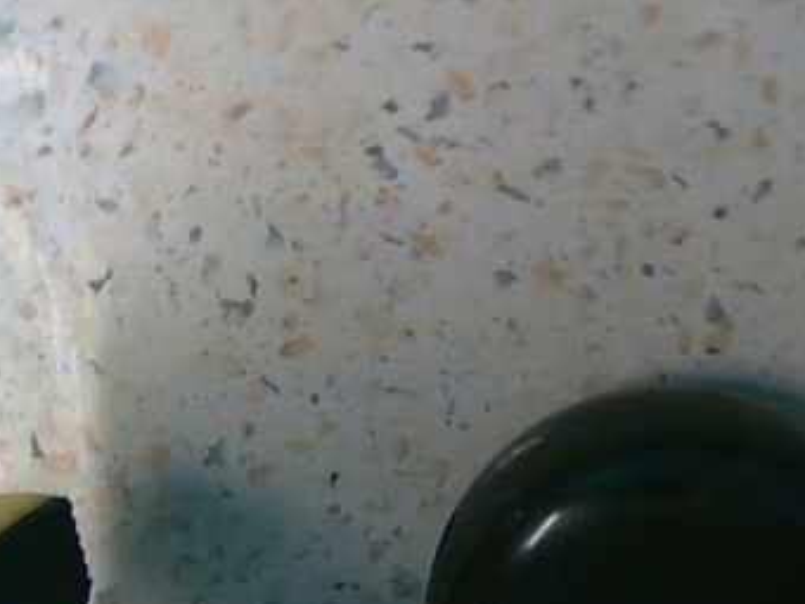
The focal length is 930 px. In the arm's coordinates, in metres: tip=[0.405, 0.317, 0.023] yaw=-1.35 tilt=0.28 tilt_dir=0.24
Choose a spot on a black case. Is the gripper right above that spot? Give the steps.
Black case: pixel (678, 567)
Where the gripper would land: (528, 538)
Offset right in the picture ≈ 0.014 m
Offset up in the picture ≈ 0.001 m
Picture right, in the arm's axes = (cos(yaw), sin(yaw)) = (cos(-1.35), sin(-1.35)) = (0.219, -0.976)
Picture up, in the arm's axes = (-sin(yaw), cos(yaw)) = (0.976, 0.219)
Move = offset right * picture right + offset up * picture up = 0.014 * (0.219, -0.976) + 0.001 * (0.976, 0.219) = (0.004, -0.013) m
Target = tip + move = (0.405, 0.317) + (0.004, -0.013) = (0.409, 0.304) m
Distance to move = sqrt(0.004^2 + (-0.013)^2) = 0.014 m
Lined up (within 0.02 m)? 0.014 < 0.02, so yes
